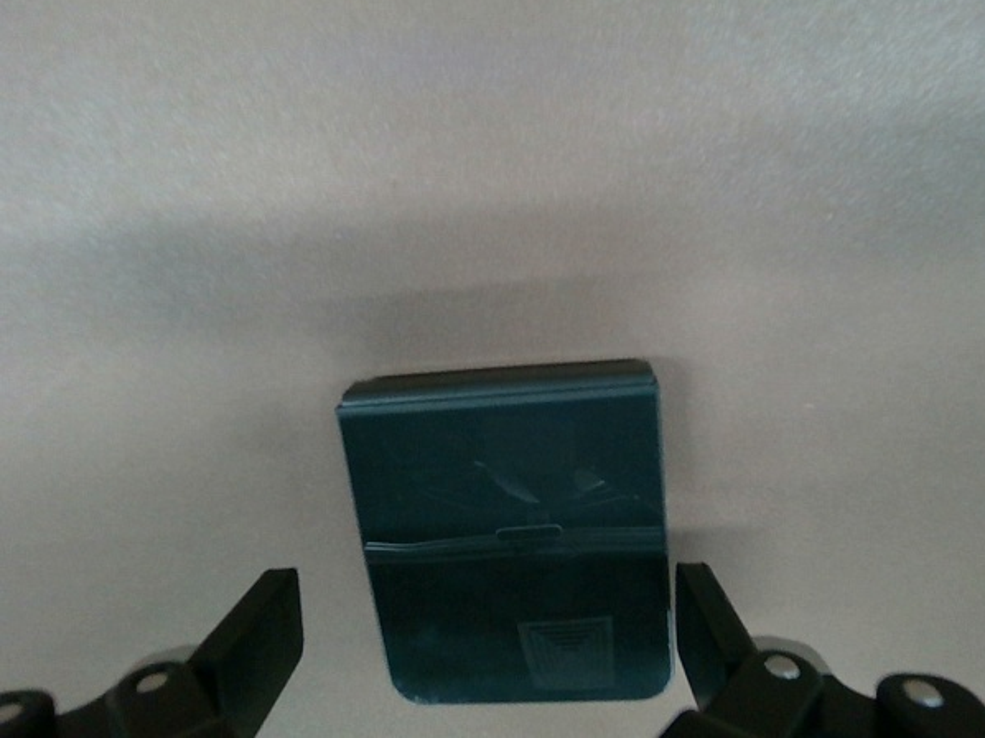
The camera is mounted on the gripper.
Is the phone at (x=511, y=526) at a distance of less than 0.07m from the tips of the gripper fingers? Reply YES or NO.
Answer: YES
